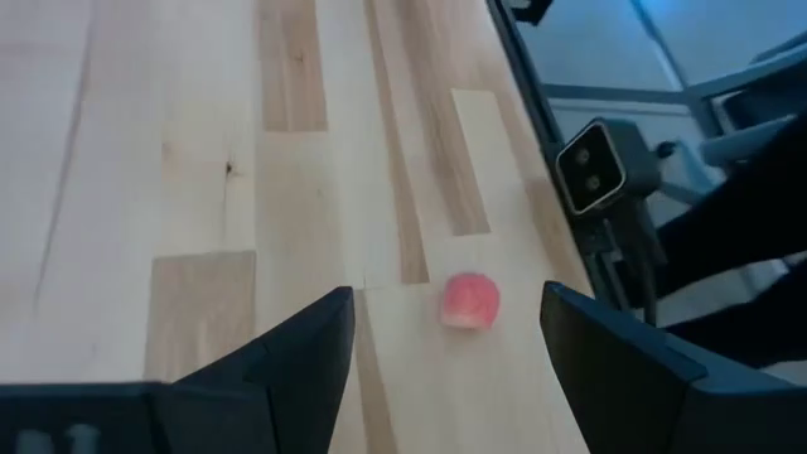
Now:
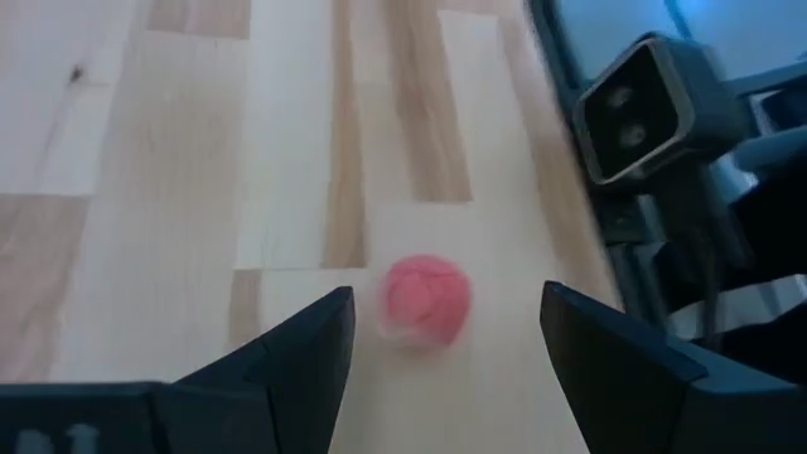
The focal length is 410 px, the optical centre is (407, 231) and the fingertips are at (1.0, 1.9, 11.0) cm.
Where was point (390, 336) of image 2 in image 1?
[449, 326]
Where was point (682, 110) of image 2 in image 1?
[622, 168]
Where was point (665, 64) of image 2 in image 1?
[609, 139]
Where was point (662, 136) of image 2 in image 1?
[611, 185]
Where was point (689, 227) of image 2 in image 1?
[632, 241]
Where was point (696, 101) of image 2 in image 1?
[629, 163]
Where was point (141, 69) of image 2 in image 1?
[267, 161]
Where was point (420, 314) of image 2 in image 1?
[467, 311]
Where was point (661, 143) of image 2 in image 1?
[611, 189]
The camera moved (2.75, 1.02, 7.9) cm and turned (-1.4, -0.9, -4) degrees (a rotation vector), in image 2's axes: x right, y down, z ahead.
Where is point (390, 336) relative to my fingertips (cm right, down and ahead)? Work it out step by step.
Same point in image 1: (449, 326)
Lens distortion: small
Without the rotation = (449, 326) rotated by (1.4, 0.9, 4) degrees = (449, 319)
Parallax in x = 449 - 390 = 59 px
Pixels from centre = 449 - 407 = 42 px
Depth = (focal length · move right - pixels from centre · move ahead) / parallax = (410 · 2.75 - 42 · 7.9) / 59 = (1127.5 - 331.8) / 59 = 795.7 / 59 = 13.5 cm
Right of the camera = (x - centre x) · depth / focal length = (390 - 407) · 13.5 / 410 = -0.6 cm
Down from the camera = (y - centre y) · depth / focal length = (336 - 231) · 13.5 / 410 = 3.5 cm
From the fingertips = (right, down, depth) - fingertips = (-0.6, 3.5, 13.5) - (1.0, 1.9, 11.0) = (-1.6, 1.6, 2.5) cm
Would the fingertips close on that exact spot? no
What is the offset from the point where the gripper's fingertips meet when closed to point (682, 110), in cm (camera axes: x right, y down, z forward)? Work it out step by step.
Same point in image 1: (622, 168)
Lens distortion: small
Without the rotation = (622, 168) rotated by (1.4, 0.9, 4) degrees = (635, 173)
Parallax in y = 173 - 110 = 63 px
Pixels from centre = 173 - 231 = -58 px
Depth = (focal length · move down - pixels from centre · move ahead) / parallax = (410 · 1.02 - (-58) · 7.9) / 63 = (418.2 - (-458.2)) / 63 = 876.4 / 63 = 13.9 cm
Right of the camera ≈ 9.5 cm
Down from the camera ≈ -4.2 cm
From the fingertips = (right, down, depth) - fingertips = (9.5, -4.2, 13.9) - (1.0, 1.9, 11.0) = (8.5, -6.1, 2.9) cm
Would the fingertips close on that exact spot? no
